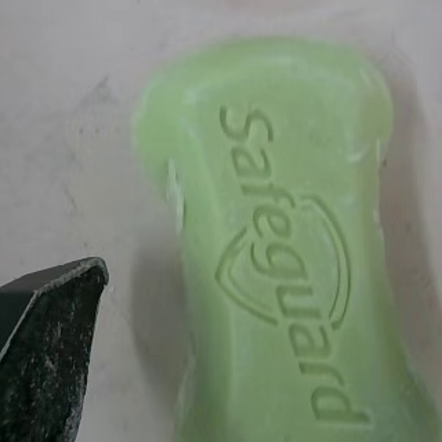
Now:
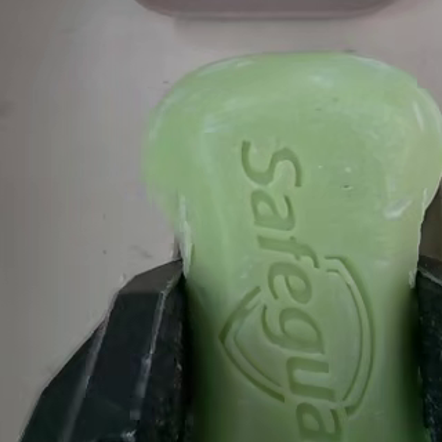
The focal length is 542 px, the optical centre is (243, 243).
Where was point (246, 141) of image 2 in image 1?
moved
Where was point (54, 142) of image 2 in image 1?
out of view
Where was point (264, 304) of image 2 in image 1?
moved
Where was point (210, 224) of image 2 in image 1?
moved
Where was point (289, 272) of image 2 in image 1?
moved
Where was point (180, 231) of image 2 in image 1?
moved
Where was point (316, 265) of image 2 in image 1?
moved
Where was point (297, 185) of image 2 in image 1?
moved
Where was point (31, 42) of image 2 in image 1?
out of view
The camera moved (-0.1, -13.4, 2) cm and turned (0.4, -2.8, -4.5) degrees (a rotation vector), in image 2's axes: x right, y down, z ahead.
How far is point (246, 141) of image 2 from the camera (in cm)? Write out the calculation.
Match in image 1: it moved, so can't triangulate
Depth by eye ≈ 8.4 cm
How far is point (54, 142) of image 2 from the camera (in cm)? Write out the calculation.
Match in image 1: out of view, so can't triangulate
Depth by eye ≈ 12.4 cm
